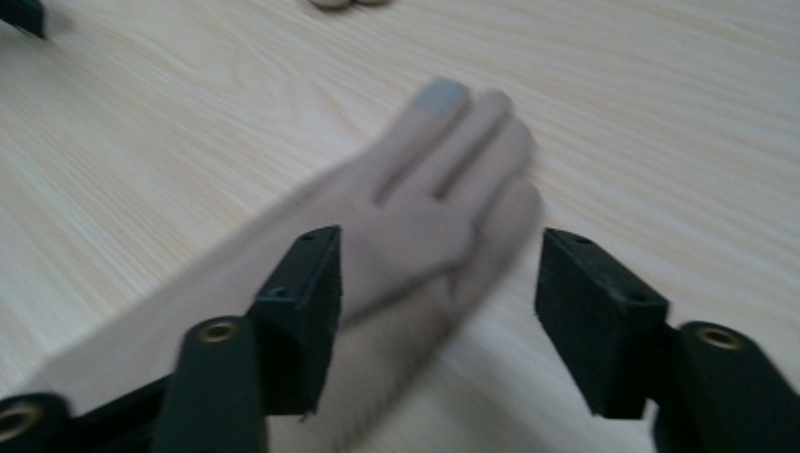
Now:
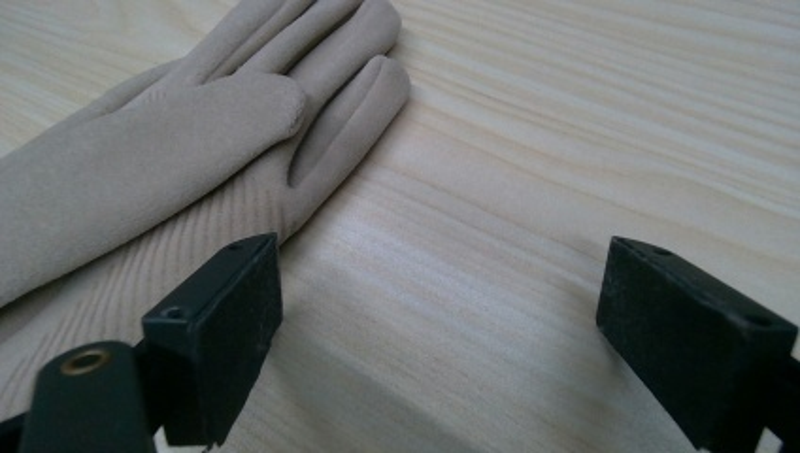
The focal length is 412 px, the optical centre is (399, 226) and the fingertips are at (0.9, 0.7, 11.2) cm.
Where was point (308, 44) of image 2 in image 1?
[460, 163]
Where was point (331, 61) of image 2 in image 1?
[479, 181]
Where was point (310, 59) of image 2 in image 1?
[463, 178]
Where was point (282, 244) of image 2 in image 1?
[441, 337]
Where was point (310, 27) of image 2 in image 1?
[463, 150]
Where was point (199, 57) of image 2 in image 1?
[371, 167]
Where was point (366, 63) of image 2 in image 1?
[508, 184]
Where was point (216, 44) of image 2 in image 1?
[385, 157]
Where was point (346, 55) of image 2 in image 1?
[491, 176]
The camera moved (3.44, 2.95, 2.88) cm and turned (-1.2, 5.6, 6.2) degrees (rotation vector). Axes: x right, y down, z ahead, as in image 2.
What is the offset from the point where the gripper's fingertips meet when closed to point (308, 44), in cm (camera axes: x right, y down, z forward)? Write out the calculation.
Match in image 1: (460, 163)
Lens distortion: small
Without the rotation = (460, 163) rotated by (1.2, -5.6, -6.2) degrees = (412, 151)
Parallax in y = 151 − 44 = 107 px
Pixels from centre = 151 − 226 = -75 px
Depth = (focal length × move down − pixels from centre × move ahead) / parallax = (412 × 2.95 − (-75) × 2.88) / 107 = (1215.4 − (-216)) / 107 = 1431.4 / 107 = 13.4 cm
Right of the camera = (x − centre x) × depth / focal length = (308 − 399) × 13.4 / 412 = -3.0 cm
Down from the camera = (y − centre y) × depth / focal length = (44 − 226) × 13.4 / 412 = -5.9 cm
From the fingertips = (right, down, depth) − fingertips = (-3.0, -5.9, 13.4) − (0.9, 0.7, 11.2) = (-3.9, -6.6, 2.2) cm
Would closing now pinch that exact spot? no
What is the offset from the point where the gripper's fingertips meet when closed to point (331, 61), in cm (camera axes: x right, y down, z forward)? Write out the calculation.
Match in image 1: (479, 181)
Lens distortion: small
Without the rotation = (479, 181) rotated by (1.2, -5.6, -6.2) degrees = (432, 167)
Parallax in y = 167 − 61 = 106 px
Pixels from centre = 167 − 226 = -59 px
Depth = (focal length × move down − pixels from centre × move ahead) / parallax = (412 × 2.95 − (-59) × 2.88) / 106 = (1215.4 − (-169.92)) / 106 = 1385.32 / 106 = 13.1 cm
Right of the camera = (x − centre x) × depth / focal length = (331 − 399) × 13.1 / 412 = -2.2 cm
Down from the camera = (y − centre y) × depth / focal length = (61 − 226) × 13.1 / 412 = -5.2 cm
From the fingertips = (right, down, depth) − fingertips = (-2.2, -5.2, 13.1) − (0.9, 0.7, 11.2) = (-3.1, -5.9, 1.9) cm
Would closing now pinch that exact spot? no
